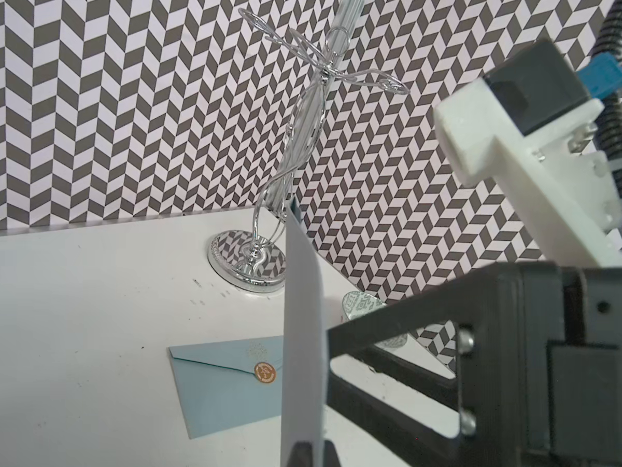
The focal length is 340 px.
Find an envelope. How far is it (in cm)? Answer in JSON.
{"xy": [229, 396], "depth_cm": 40.8}
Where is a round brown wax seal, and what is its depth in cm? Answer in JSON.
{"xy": [263, 370], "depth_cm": 45.8}
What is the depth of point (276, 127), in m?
0.749
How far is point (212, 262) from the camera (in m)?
0.577
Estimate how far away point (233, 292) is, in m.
0.552
